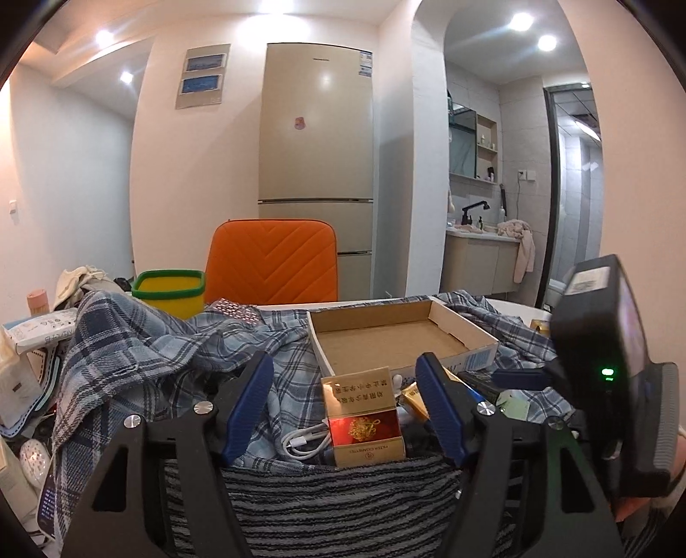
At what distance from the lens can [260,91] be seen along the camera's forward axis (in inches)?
50.58

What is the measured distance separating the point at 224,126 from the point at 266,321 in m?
1.474

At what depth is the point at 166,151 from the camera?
4.076ft

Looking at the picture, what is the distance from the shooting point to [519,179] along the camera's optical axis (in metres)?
1.741

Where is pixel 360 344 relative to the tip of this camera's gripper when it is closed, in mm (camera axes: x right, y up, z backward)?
(29, -57, -277)

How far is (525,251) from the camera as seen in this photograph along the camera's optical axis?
1.581 meters

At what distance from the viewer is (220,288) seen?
0.650 metres

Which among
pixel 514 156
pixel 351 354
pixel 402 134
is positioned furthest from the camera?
pixel 514 156

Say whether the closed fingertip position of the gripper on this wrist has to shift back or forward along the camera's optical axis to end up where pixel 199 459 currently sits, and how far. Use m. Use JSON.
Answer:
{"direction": "back", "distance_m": 0.080}

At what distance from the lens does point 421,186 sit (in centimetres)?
131.1

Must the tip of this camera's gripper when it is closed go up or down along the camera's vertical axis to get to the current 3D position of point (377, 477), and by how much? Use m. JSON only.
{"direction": "down", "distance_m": 0.103}

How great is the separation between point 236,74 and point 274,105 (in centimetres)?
74.9

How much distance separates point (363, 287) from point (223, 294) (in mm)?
779

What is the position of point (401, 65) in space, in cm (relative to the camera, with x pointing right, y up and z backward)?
(36.5, 136.1, -116.7)

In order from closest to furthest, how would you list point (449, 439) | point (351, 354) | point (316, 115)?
point (449, 439) < point (351, 354) < point (316, 115)

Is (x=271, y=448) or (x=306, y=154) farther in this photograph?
(x=306, y=154)

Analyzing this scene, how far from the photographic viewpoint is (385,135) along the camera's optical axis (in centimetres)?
151.8

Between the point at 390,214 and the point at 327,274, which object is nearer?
the point at 327,274

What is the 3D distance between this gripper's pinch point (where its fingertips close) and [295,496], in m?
0.118

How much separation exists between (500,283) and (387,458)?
1.878 metres

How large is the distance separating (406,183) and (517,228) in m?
0.968

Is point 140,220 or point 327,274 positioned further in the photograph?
point 140,220

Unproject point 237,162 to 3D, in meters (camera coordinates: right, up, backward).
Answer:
(-0.644, 0.764, -1.405)

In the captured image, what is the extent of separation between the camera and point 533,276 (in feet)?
5.687

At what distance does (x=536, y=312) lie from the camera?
21.42 inches

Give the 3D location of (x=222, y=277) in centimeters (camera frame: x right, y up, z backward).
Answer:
(-31.7, 2.4, -64.8)

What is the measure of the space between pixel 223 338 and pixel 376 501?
260 mm
